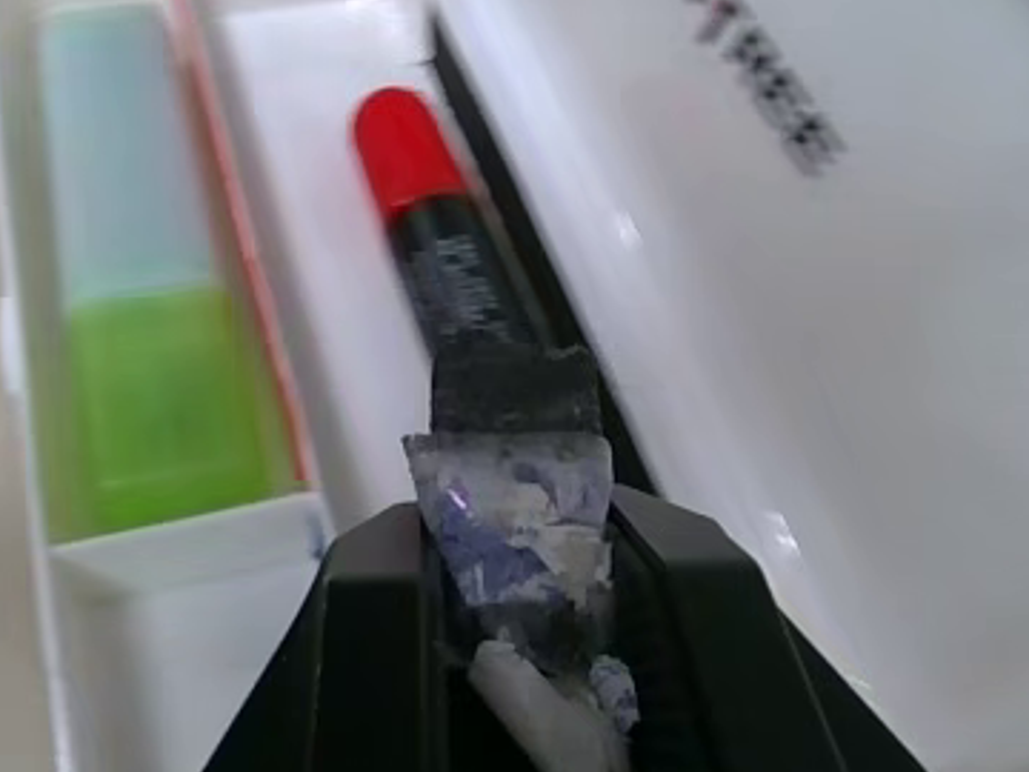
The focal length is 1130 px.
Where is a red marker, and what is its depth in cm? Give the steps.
Pixel: (467, 298)
Endpoints: (394, 244), (475, 208)
Apparent size = sqrt((475 - 394)^2 + (244 - 208)^2) = 89 px
Actual size ≈ 1.3 cm
Depth = focal length * actual size / apparent size = 1130 * 1.3 / 89 = 16.5 cm
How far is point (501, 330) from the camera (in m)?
0.16
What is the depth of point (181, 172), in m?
0.17
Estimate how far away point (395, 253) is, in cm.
17.1
